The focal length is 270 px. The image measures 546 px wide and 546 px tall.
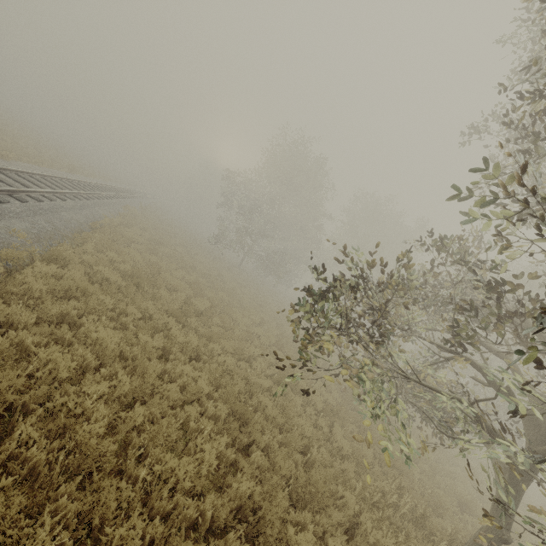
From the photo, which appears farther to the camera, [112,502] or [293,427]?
[293,427]

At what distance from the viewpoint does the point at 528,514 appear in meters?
13.7

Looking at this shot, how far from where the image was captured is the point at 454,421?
23.1 ft

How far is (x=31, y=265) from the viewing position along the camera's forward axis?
7.05 metres

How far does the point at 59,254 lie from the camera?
25.9 ft

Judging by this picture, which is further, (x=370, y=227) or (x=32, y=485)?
(x=370, y=227)

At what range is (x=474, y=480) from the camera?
14273 mm

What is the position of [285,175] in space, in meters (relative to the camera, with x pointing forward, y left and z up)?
(28.84, -1.31, 10.32)

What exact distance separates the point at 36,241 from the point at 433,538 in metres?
13.2

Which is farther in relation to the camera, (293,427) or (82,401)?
(293,427)

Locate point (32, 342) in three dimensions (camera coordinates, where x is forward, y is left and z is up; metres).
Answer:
(5.00, 4.40, -1.27)

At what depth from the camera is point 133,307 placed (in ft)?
25.8

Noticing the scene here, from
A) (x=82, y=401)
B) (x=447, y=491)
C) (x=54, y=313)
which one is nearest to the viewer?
(x=82, y=401)

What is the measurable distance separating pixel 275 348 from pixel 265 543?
29.6 ft

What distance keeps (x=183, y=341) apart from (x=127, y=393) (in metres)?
2.83

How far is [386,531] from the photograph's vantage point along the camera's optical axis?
534 centimetres

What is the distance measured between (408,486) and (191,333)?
8033 millimetres

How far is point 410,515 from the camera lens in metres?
7.17

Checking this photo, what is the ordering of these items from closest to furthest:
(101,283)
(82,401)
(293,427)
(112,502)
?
(112,502)
(82,401)
(293,427)
(101,283)

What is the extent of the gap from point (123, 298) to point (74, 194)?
34.0 feet

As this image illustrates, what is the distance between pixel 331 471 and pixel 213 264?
65.8 feet

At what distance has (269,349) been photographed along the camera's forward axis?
513 inches

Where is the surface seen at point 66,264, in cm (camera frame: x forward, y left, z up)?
(865, 655, 28)
